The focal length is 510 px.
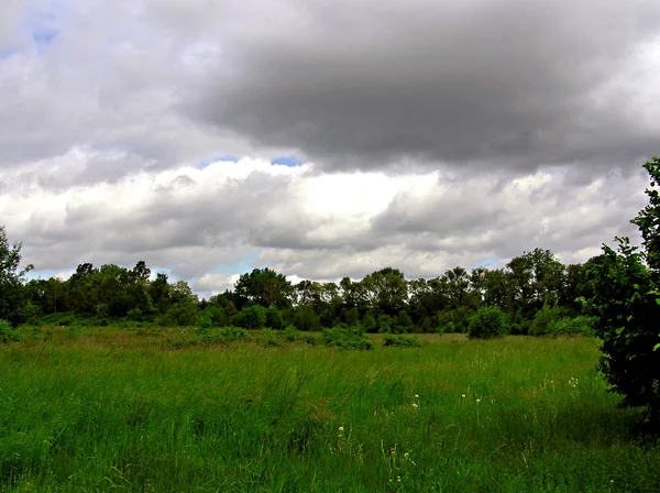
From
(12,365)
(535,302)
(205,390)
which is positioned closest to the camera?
(205,390)

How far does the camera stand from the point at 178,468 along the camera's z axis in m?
4.83

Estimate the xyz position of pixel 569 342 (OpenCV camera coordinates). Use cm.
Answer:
(864, 347, 1830)

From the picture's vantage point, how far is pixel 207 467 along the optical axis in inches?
193

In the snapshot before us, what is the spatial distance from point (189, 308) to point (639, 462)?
57.4 meters

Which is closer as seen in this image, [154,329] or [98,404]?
[98,404]

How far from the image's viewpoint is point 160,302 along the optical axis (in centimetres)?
7100

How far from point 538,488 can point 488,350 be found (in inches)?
463

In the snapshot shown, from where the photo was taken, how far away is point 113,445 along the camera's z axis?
17.7 feet

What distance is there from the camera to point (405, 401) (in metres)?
8.73

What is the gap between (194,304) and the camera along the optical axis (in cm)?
6450

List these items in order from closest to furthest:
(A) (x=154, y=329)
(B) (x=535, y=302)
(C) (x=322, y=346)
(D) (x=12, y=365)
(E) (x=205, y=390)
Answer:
(E) (x=205, y=390), (D) (x=12, y=365), (C) (x=322, y=346), (A) (x=154, y=329), (B) (x=535, y=302)

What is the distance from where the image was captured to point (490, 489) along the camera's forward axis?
15.1ft

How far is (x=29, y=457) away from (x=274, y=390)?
10.6 feet

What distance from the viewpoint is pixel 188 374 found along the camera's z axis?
362 inches

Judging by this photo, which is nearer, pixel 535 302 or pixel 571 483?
pixel 571 483

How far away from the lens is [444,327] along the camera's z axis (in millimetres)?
50062

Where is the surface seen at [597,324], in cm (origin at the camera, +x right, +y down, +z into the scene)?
(335, 97, 634)

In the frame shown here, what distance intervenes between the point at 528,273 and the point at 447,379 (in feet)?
225

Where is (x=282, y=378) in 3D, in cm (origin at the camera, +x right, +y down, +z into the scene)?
(-78, 213, 821)

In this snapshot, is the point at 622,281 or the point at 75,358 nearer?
the point at 622,281

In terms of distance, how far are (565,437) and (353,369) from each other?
5182 millimetres

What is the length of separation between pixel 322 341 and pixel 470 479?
21.1 metres
